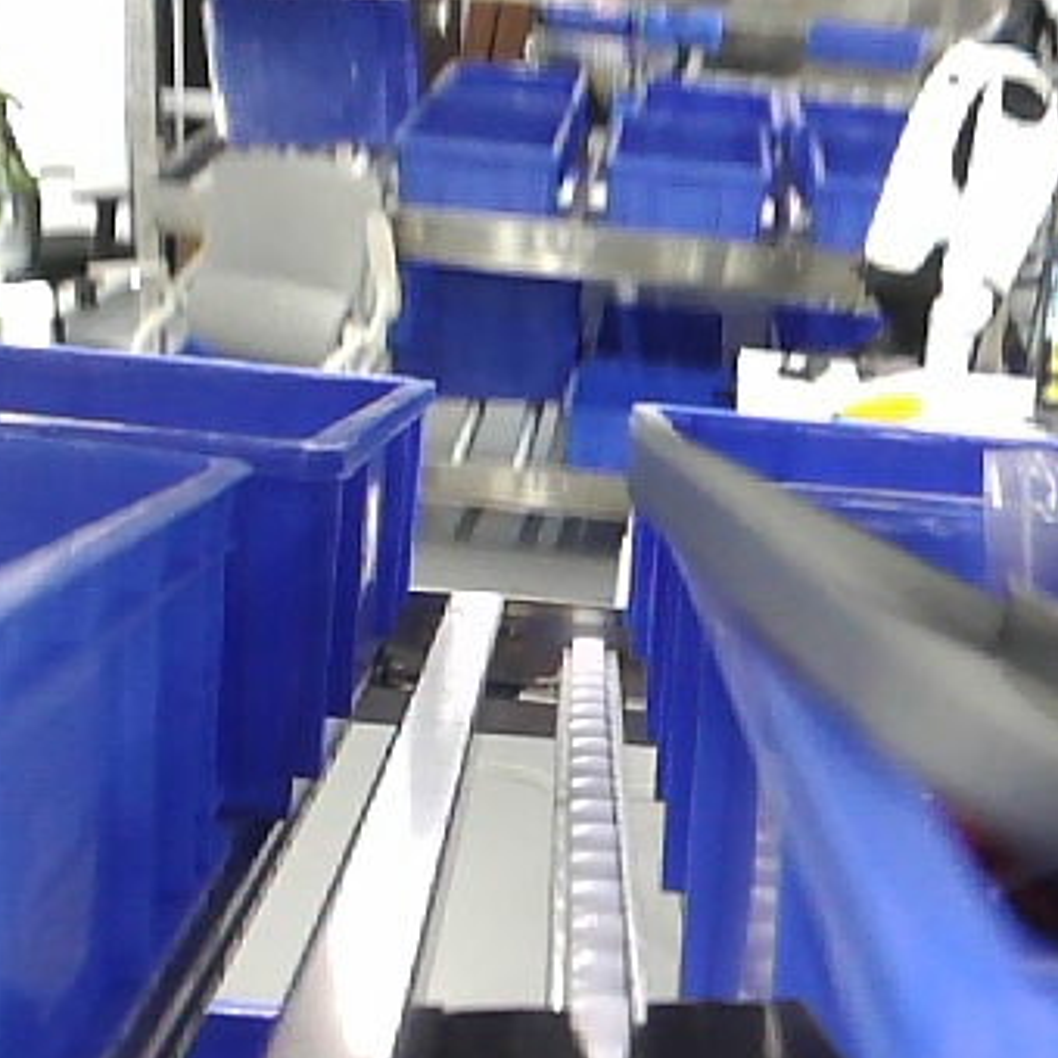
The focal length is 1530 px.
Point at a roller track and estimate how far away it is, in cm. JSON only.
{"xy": [592, 838], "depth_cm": 70.2}
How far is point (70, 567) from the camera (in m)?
0.40
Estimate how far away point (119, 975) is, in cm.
50.5
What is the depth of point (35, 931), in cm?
41.1
